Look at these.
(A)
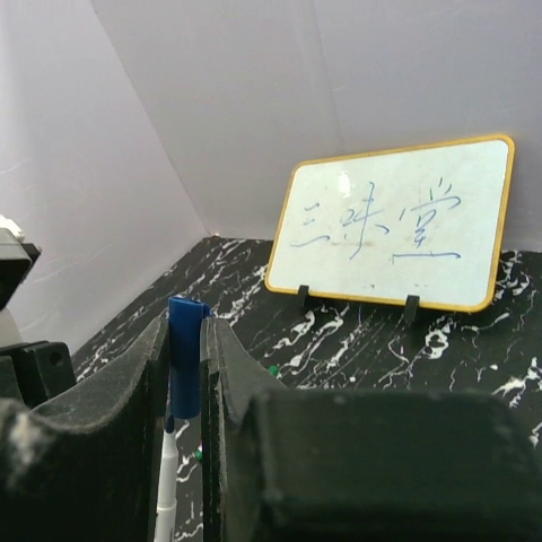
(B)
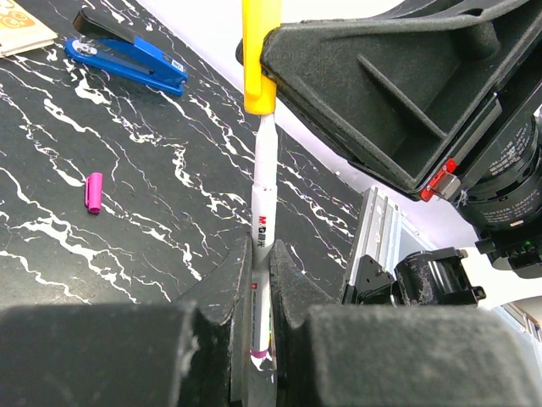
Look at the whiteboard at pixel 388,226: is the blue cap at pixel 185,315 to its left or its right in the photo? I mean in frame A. left
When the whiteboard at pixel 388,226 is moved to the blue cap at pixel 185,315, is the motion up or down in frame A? down
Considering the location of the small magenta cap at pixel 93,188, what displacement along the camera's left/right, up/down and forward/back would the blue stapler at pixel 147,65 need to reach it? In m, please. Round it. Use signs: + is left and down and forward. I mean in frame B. (+0.01, +0.17, -0.12)
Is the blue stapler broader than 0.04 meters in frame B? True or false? true
